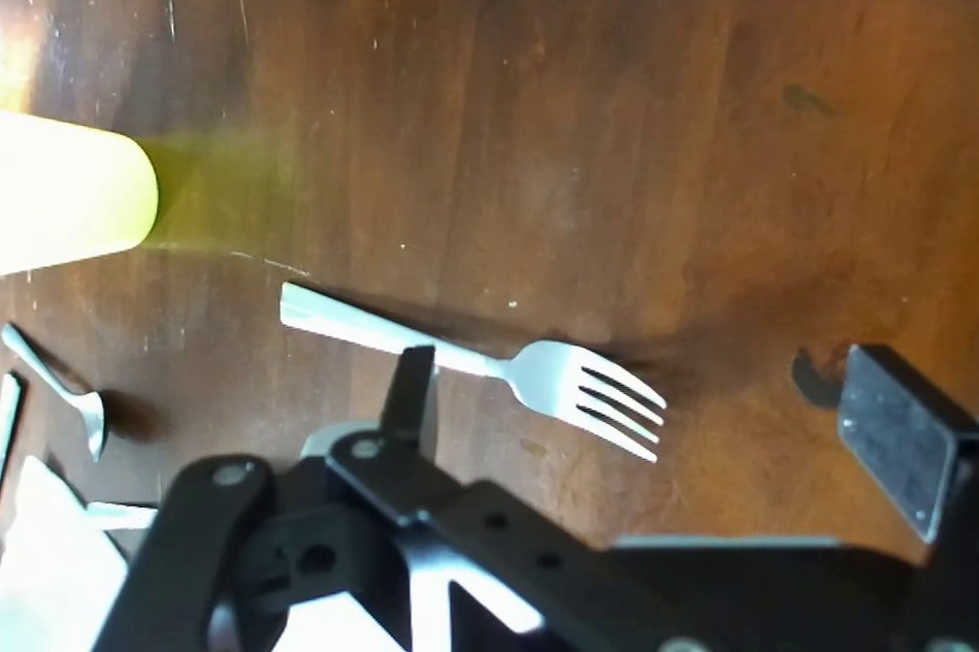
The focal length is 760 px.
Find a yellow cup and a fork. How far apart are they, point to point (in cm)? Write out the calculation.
Yellow cup: pixel (26, 189), depth ≈ 31.6 cm
Fork: pixel (566, 382), depth ≈ 26.8 cm
Gap across the image ≈ 23.4 cm
Depth gap = 31.6 - 26.8 = 4.8 cm
Distance = √(gap across the image² + depth gap²) = √(23.4² + 4.8²) = 23.9 cm
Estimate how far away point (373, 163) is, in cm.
30.4
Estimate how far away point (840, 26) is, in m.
0.211
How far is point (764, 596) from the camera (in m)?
0.087
